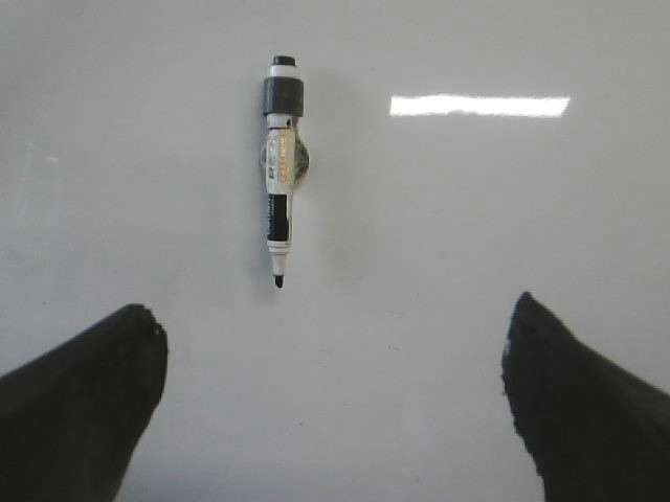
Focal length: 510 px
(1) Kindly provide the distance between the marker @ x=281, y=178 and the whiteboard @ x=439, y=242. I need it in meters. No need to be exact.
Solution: Straight line: 0.11 m.
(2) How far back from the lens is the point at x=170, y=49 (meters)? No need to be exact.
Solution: The camera is 0.32 m from the point at x=170, y=49.
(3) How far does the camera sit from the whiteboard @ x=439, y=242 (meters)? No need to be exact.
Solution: 0.33 m from the camera.
